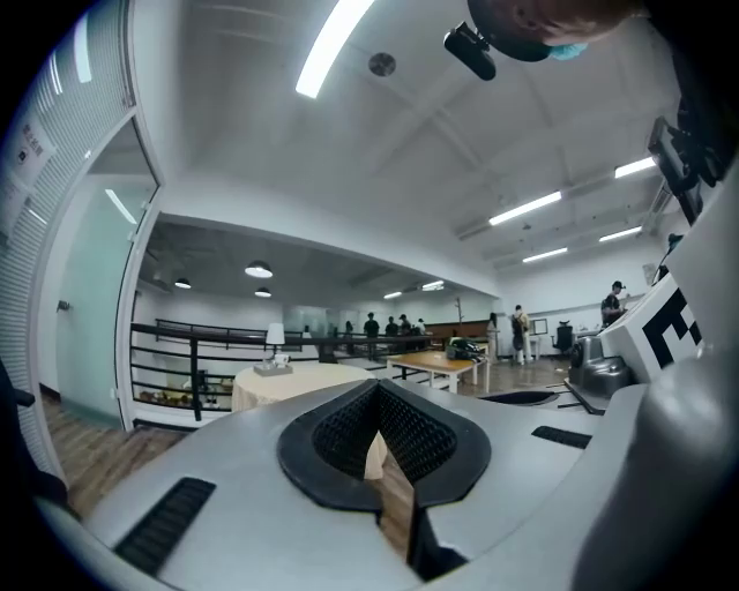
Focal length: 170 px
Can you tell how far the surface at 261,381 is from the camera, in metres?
around 0.888 m
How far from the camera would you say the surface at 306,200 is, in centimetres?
around 201.9 cm
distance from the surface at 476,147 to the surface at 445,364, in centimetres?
around 295.9 cm
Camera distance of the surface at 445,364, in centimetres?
around 167.0 cm
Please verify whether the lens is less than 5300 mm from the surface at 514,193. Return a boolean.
true
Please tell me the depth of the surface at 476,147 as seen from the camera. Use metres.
around 1.840 m
